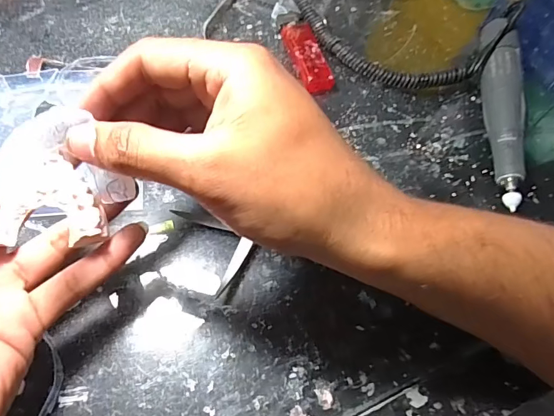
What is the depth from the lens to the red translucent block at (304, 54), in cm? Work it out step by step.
Edges: (290, 23), (324, 94)
True size parallel to the image plane ≈ 6.2 cm
Size in the image = √((324 - 290)² + (94 - 23)²) = 79 px
Focal length ≈ 420 px
Depth = focal length × true size / size in the image = 420 × 6.2 / 79 = 33.0 cm
